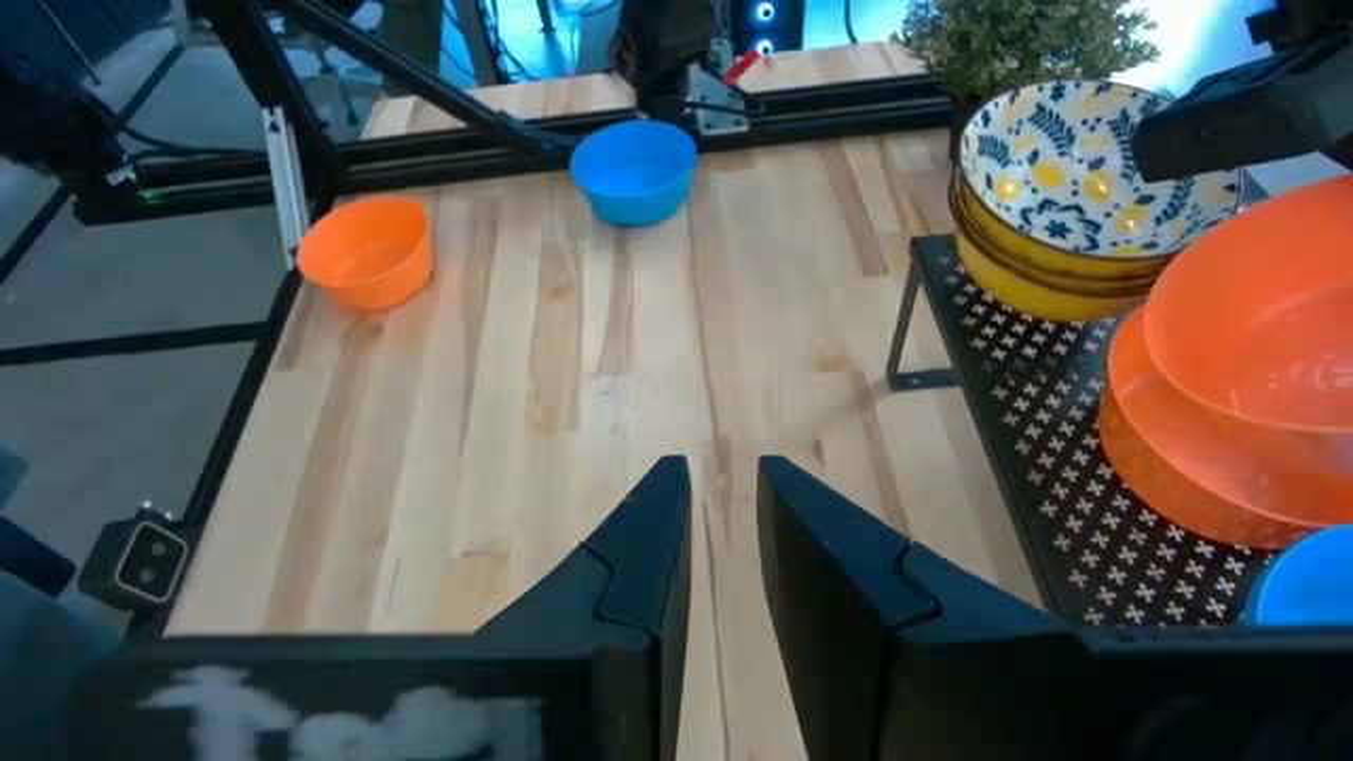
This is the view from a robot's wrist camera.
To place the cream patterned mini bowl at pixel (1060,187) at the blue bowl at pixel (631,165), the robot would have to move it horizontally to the left in the image.
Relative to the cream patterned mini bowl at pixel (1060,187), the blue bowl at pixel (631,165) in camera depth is farther.
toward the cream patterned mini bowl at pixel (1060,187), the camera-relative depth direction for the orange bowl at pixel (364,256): closer
